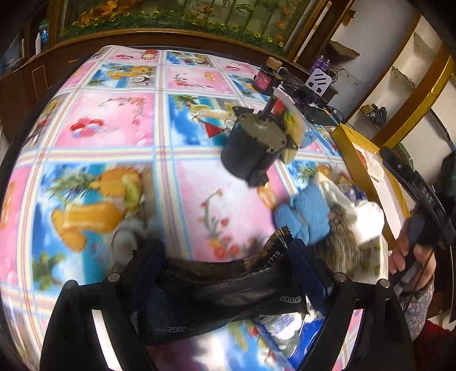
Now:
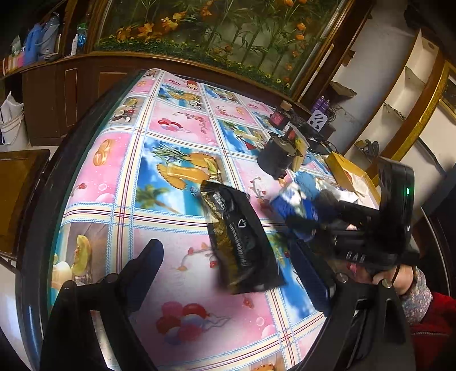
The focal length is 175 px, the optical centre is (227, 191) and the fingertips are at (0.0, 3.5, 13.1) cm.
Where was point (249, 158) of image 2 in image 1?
[207, 153]
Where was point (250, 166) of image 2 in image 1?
[206, 170]
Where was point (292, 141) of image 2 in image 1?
[280, 120]
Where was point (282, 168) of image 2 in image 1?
[261, 169]
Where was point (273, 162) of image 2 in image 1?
[245, 160]
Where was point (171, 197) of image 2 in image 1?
[68, 268]
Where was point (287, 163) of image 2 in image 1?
[272, 159]
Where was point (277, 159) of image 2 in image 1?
[250, 158]
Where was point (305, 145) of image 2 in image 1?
[301, 124]
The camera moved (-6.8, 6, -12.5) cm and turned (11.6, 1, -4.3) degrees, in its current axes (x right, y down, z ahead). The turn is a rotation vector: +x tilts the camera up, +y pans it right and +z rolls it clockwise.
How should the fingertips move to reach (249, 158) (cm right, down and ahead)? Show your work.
Match in image 1: (207, 153)
Lens distortion: small
With the camera's turn undone = (207, 153) rotated by (-11.6, -1, 4.3) degrees = (206, 187)
Shift in x = 206 - 249 = -43 px
Pixels from centre = 206 - 227 = -21 px
Depth = (focal length * move right - pixels from centre * move ahead) / shift = (175 * (-6.8) - (-21) * (-12.5)) / (-43) = (-1190 - 262.5) / (-43) = -1452.5 / (-43) = 33.8 cm
Right of the camera ~ 4.4 cm
Down from the camera ~ -6.6 cm
From the fingertips = (right, down, depth) - fingertips = (4.4, -6.6, 33.8) - (0.0, 3.5, 13.1) = (4.4, -10.1, 20.7) cm
Between the fingers? no
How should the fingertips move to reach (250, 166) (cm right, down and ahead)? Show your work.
Match in image 1: (206, 170)
Lens distortion: small
With the camera's turn undone = (206, 170) rotated by (-11.6, -1, 4.3) degrees = (203, 204)
Shift in x = 203 - 250 = -47 px
Pixels from centre = 203 - 227 = -24 px
Depth = (focal length * move right - pixels from centre * move ahead) / shift = (175 * (-6.8) - (-24) * (-12.5)) / (-47) = (-1190 - 300) / (-47) = -1490 / (-47) = 31.7 cm
Right of the camera ~ 4.3 cm
Down from the camera ~ -4.7 cm
From the fingertips = (right, down, depth) - fingertips = (4.3, -4.7, 31.7) - (0.0, 3.5, 13.1) = (4.3, -8.2, 18.6) cm
Between the fingers? no
